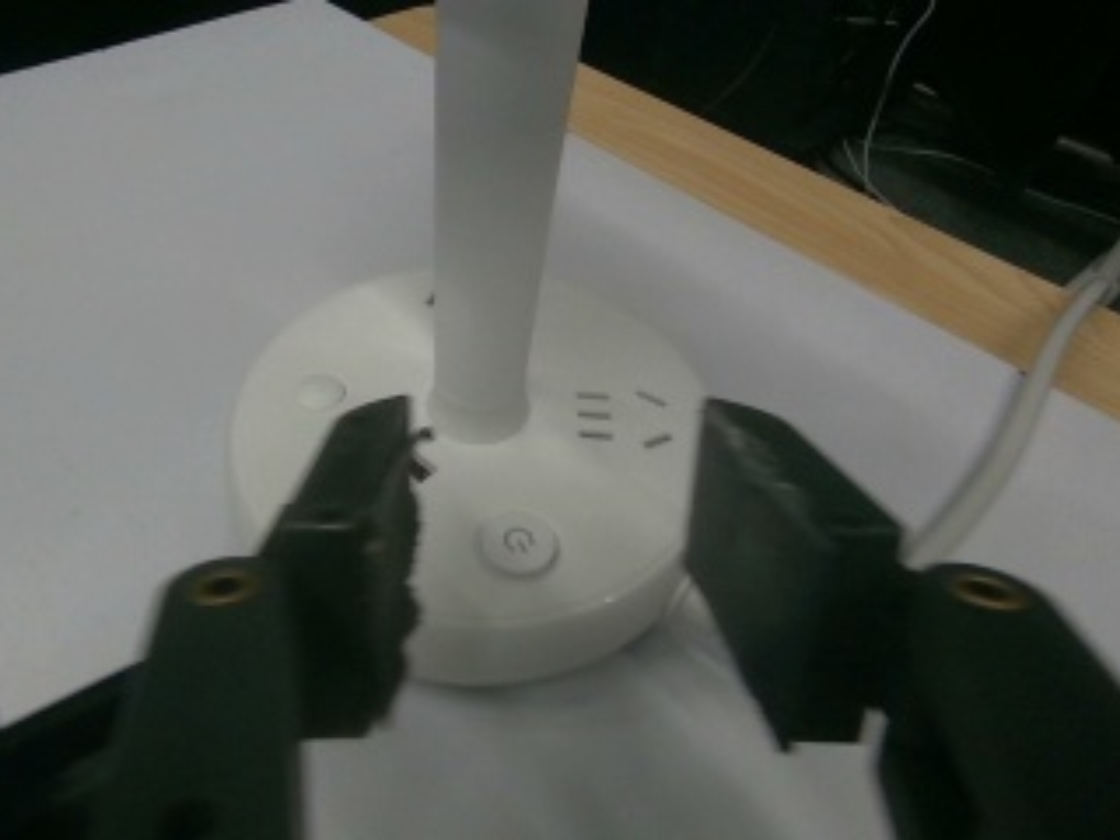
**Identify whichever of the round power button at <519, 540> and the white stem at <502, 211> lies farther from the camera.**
the round power button

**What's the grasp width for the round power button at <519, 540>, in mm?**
16 millimetres

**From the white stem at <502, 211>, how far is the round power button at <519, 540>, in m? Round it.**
0.07 metres

